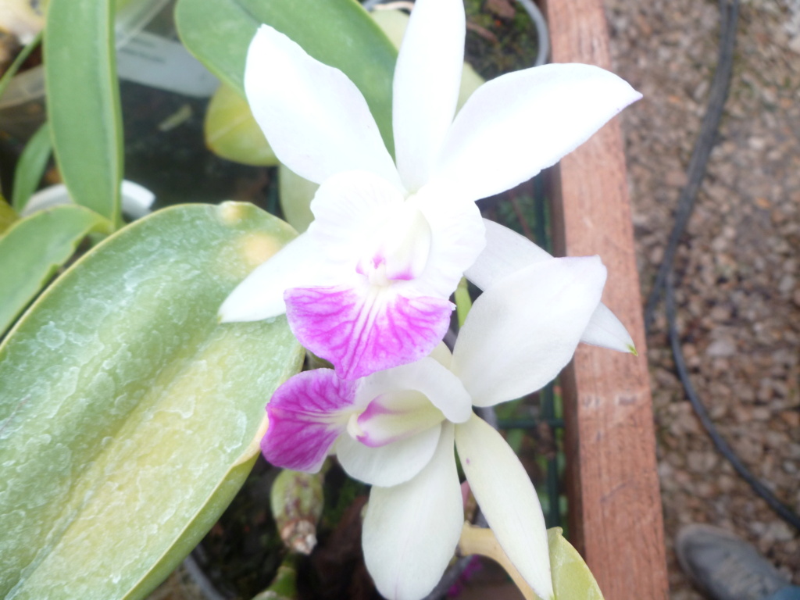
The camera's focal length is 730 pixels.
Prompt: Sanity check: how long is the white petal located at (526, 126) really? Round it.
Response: about 5 centimeters

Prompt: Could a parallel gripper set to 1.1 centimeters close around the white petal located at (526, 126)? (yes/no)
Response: no

